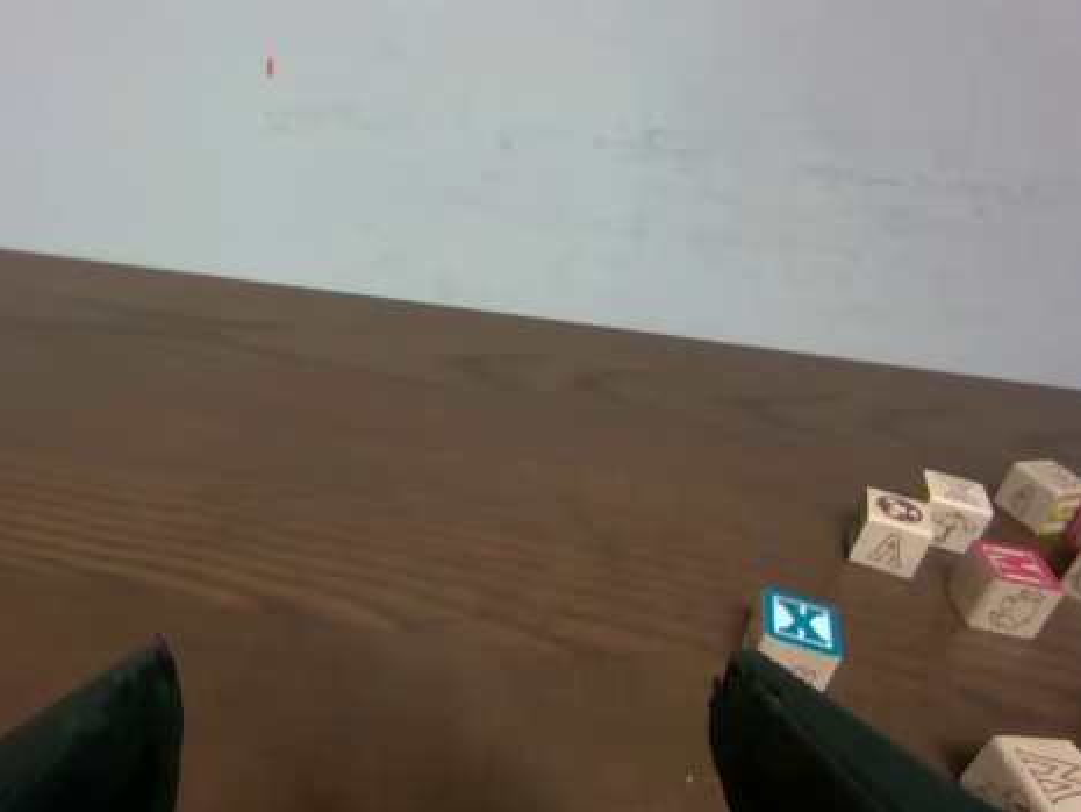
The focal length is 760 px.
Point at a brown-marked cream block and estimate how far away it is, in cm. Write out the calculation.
Location: (1040, 496)
Edge pixels: (1021, 522), (1061, 468)
Size in pixels = √((1061 − 1021)² + (522 − 468)²) = 67 px
Actual size ≈ 3.7 cm
Distance = focal length × actual size / size in pixels = 760 × 3.7 / 67 = 42.0 cm
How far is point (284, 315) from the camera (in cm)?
57.7
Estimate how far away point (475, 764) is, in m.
0.269
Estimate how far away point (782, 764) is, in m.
0.079
